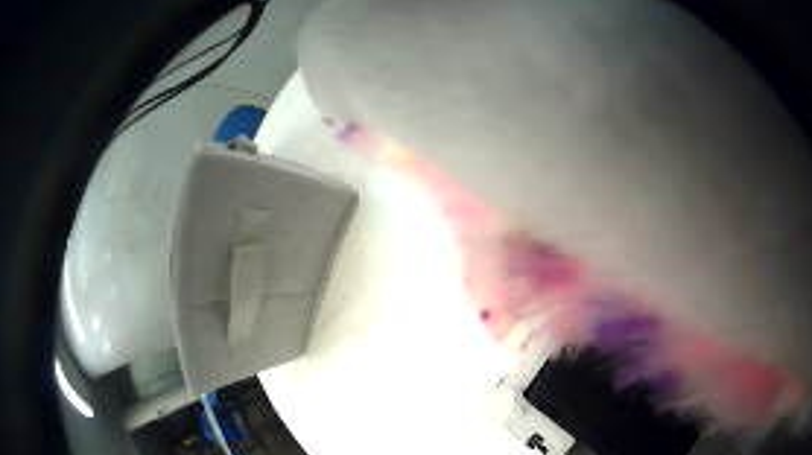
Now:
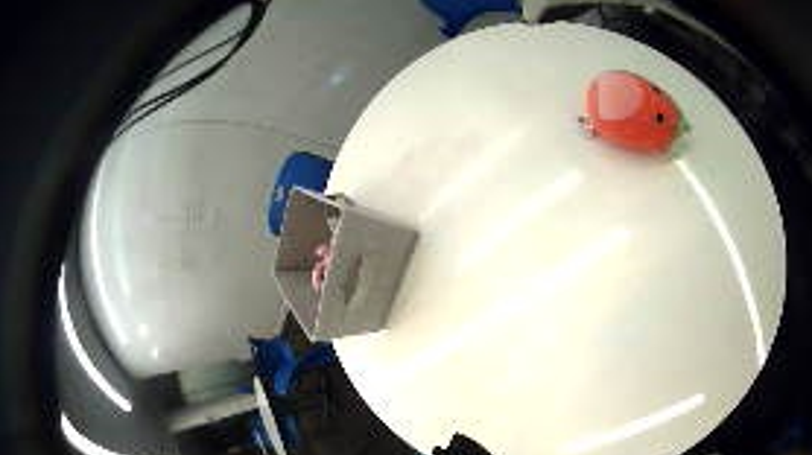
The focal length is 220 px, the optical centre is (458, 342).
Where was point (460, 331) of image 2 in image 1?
[423, 385]
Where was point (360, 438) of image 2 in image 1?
hidden
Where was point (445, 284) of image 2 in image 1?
[397, 297]
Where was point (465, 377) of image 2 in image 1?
[434, 453]
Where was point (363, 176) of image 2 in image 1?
[293, 120]
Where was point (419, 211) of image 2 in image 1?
[358, 159]
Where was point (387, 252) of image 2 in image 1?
[287, 234]
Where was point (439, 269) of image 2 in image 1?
[386, 267]
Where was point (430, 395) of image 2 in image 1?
out of view
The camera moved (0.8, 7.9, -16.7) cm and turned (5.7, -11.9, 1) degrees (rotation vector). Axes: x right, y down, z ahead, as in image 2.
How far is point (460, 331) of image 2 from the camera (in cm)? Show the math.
In image 1: (423, 385)
Lens distortion: small
With the camera's turn undone = (423, 385) rotated by (-5.7, 11.9, -1) degrees = (470, 408)
Shift in y = 408 - 331 = 77 px
Pixels from centre = 408 - 342 = 66 px
Depth = (focal length * move down - pixels from centre * move ahead) / shift = (220 * 7.9 - 66 * (-16.7)) / 77 = (1738 - (-1102.2)) / 77 = 2840.2 / 77 = 36.9 cm
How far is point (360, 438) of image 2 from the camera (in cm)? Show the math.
In image 1: hidden, so can't triangulate
Depth: about 216.7 cm
